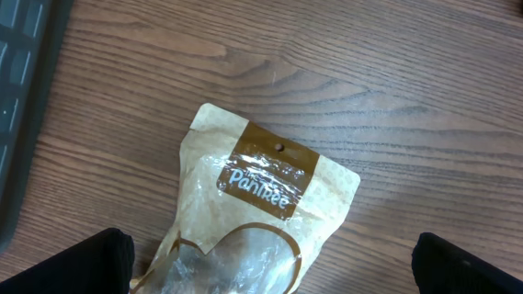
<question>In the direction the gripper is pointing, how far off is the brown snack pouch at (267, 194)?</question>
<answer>approx. 13.5 cm</answer>
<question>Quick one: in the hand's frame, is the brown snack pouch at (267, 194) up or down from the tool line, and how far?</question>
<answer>down 7.9 cm</answer>
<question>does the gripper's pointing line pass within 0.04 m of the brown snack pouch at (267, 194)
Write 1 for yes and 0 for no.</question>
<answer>0</answer>
